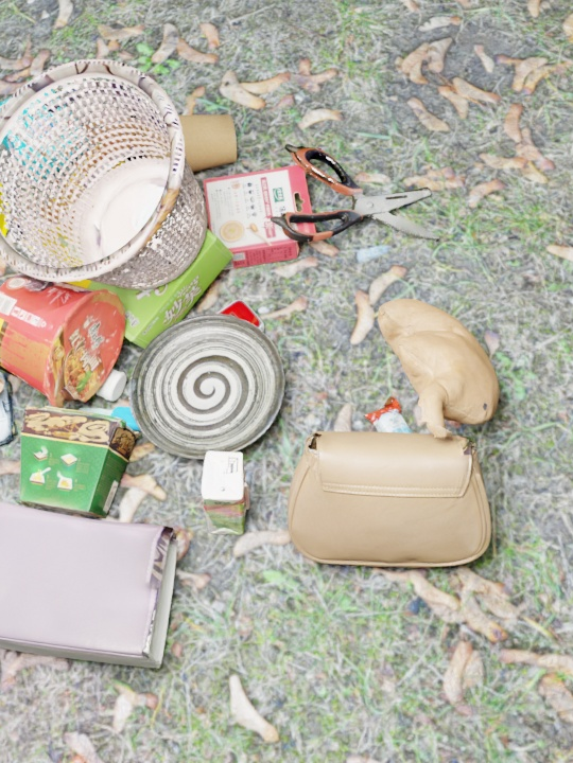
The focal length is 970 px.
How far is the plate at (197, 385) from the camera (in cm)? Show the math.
Edges: (131, 385), (285, 385)
Physical span ≈ 17.4 cm
Span in pixels = 285 - 131 = 154 px
Depth = focal length * physical span / span in pixels = 970 * 17.4 / 154 = 109.6 cm
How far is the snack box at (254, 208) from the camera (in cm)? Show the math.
Edges: (209, 224), (312, 207)
Physical span ≈ 12.9 cm
Span in pixels = sqrt((312 - 209)^2 + (224 - 207)^2) = 104 px
Depth = focal length * physical span / span in pixels = 970 * 12.9 / 104 = 120.3 cm
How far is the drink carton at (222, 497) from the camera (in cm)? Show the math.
Edges: (225, 451), (224, 532)
Physical span ≈ 8.6 cm
Span in pixels = sqrt((225 - 224)^2 + (532 - 451)^2) = 81 px
Depth = focal length * physical span / span in pixels = 970 * 8.6 / 81 = 103.0 cm
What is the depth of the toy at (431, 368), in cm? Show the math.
Edges: (391, 300), (448, 436)
Physical span ≈ 15.5 cm
Span in pixels = sqrt((448 - 391)^2 + (436 - 300)^2) = 147 px
Depth = focal length * physical span / span in pixels = 970 * 15.5 / 147 = 102.3 cm
